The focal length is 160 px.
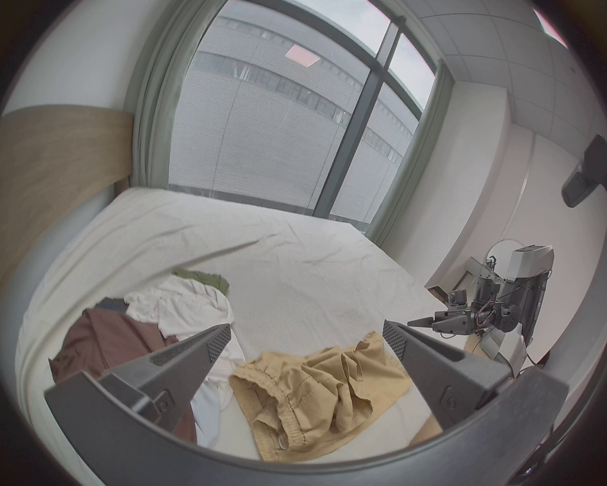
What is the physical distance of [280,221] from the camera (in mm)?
1094

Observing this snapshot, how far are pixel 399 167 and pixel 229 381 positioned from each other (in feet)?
6.949

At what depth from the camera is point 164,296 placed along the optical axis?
314mm

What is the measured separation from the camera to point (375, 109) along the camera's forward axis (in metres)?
1.236

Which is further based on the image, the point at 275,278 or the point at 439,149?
the point at 439,149

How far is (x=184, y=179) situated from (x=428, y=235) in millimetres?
2463

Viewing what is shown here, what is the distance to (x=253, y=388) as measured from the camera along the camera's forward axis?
259mm

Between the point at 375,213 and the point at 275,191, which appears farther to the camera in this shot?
the point at 375,213

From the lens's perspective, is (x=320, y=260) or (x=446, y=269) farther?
(x=446, y=269)

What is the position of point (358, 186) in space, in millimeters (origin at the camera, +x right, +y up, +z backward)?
(576, 590, -1622)

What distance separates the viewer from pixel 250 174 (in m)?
1.201

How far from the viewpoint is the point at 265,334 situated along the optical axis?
1.270 ft

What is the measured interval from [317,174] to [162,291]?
4.796 feet

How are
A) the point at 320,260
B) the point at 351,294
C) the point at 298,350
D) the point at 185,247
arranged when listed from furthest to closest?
the point at 320,260 → the point at 351,294 → the point at 185,247 → the point at 298,350

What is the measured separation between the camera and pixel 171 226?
1.944 feet

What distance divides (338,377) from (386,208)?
1.815 metres

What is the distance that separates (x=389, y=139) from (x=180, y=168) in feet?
6.482

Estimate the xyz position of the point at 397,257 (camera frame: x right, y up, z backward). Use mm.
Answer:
(1202, -184, -1917)

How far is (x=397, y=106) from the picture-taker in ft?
4.262

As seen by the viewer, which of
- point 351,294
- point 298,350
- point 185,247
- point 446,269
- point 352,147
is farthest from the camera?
point 446,269

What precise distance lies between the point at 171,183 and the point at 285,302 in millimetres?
1168

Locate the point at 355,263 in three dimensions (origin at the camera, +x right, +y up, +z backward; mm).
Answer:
(305, -122, -937)

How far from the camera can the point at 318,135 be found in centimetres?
126.3
